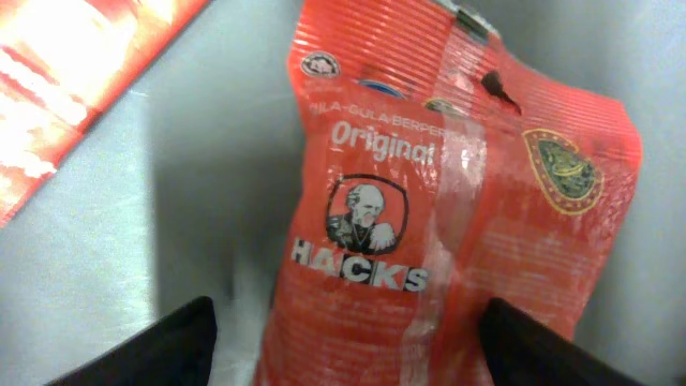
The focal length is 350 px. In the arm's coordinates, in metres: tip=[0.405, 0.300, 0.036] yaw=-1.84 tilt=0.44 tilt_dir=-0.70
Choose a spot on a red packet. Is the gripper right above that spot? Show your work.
Red packet: pixel (79, 44)
Spot straight below the gripper: (342, 316)
Error right in the picture: about -0.064 m
Error up in the picture: about 0.069 m
Picture right, in the arm's axes = (cos(yaw), sin(yaw)) = (cos(-1.84), sin(-1.84)) = (-0.266, -0.964)
Picture up, in the arm's axes = (-sin(yaw), cos(yaw)) = (0.964, -0.266)
Move = error right * picture right + error up * picture up = -0.064 * (-0.266, -0.964) + 0.069 * (0.964, -0.266) = (0.084, 0.043) m
New position = tip + move = (0.405, 0.300) + (0.084, 0.043) = (0.489, 0.343) m
Distance to move = sqrt(0.084^2 + 0.043^2) = 0.094 m
Lined up (within 0.02 m)? 0.094 >= 0.02, so no
